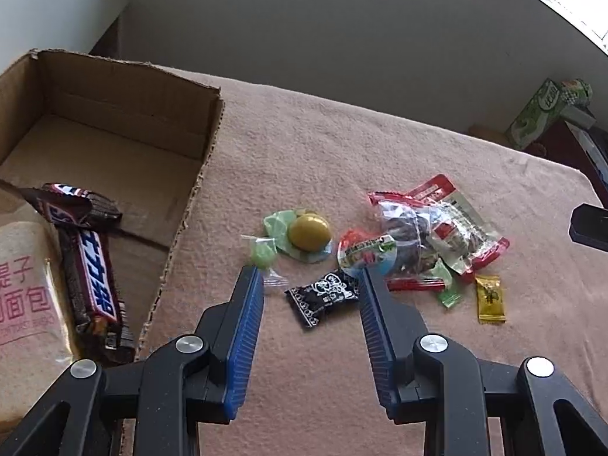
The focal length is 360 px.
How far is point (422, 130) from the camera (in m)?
0.398
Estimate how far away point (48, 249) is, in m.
0.142
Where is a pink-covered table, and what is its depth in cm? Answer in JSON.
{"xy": [376, 156], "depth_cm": 34.0}
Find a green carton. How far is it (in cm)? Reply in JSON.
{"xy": [545, 109], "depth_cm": 88.8}
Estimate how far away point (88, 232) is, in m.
0.169
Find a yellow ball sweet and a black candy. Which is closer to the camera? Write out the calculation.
Yellow ball sweet: at (311, 232), depth ≈ 24.2 cm
Black candy: at (321, 297), depth ≈ 21.9 cm
Compare the depths: 21.9 < 24.2
Closer to the camera: black candy
